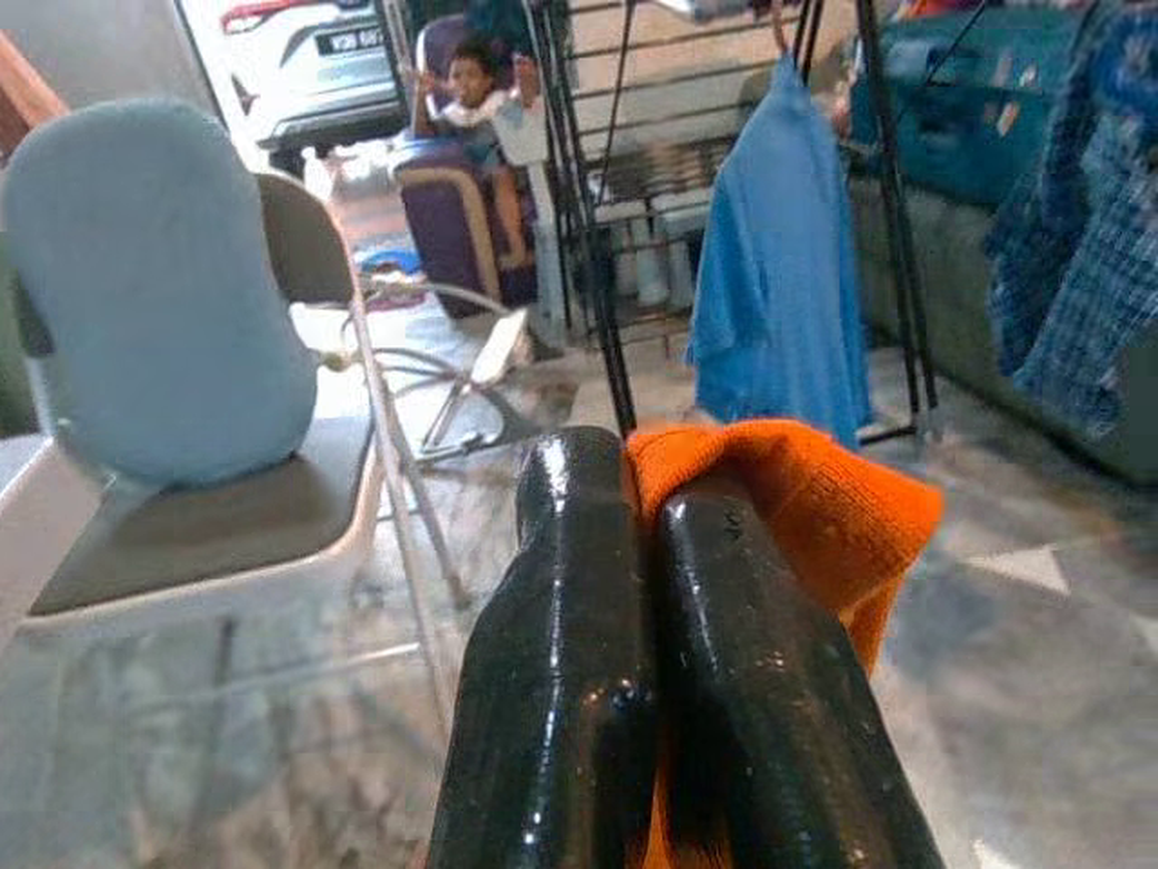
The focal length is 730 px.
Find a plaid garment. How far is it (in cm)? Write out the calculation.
Position in the image: (1072, 245)
Edges: (1072, 67), (1072, 424)
Size in the image = 424 - 67 = 357 px
Actual size ≈ 37.9 cm
Depth = focal length * actual size / size in the image = 730 * 37.9 / 357 = 77.5 cm
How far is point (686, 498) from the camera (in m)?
0.080
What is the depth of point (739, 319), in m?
0.639
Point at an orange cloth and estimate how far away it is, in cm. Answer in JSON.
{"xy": [851, 520], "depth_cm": 8.8}
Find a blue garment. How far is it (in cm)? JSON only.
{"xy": [778, 335], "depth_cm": 69.4}
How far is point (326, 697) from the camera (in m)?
1.086
